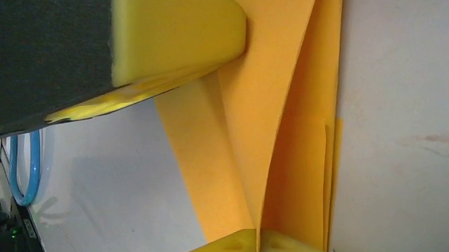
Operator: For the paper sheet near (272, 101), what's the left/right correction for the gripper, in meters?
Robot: Right by 0.004 m
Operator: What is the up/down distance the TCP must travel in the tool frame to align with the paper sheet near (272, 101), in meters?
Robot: Up by 0.040 m
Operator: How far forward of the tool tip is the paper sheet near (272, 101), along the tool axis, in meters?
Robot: Around 0.017 m
